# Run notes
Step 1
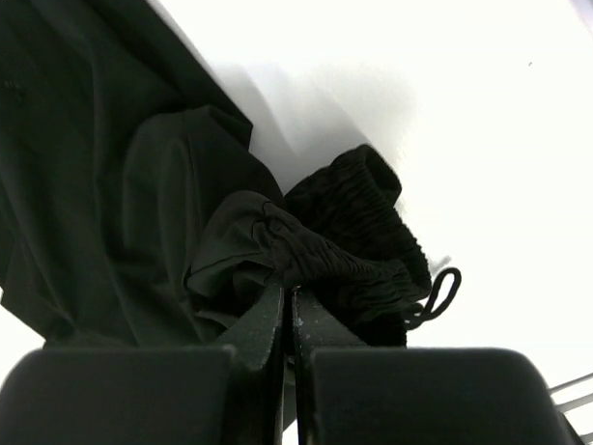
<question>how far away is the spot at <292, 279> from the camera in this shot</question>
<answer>about 12.6 centimetres</answer>
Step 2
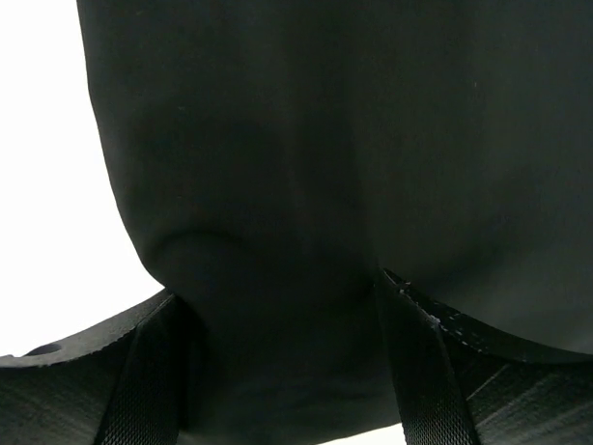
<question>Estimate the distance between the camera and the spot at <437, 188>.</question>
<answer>about 15.8 centimetres</answer>
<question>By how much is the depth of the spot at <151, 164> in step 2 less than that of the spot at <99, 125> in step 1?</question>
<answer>15.0 centimetres</answer>
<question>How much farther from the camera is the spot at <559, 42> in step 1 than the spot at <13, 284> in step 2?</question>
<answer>9.0 centimetres</answer>
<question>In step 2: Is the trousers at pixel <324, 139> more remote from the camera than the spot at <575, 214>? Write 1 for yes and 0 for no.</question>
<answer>0</answer>
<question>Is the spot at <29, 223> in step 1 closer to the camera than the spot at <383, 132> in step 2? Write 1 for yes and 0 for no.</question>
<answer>0</answer>
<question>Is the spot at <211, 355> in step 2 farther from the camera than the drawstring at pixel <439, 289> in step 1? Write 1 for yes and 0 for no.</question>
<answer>0</answer>
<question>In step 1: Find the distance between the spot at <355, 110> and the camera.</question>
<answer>about 26.2 centimetres</answer>
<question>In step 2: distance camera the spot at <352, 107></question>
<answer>about 13.5 centimetres</answer>
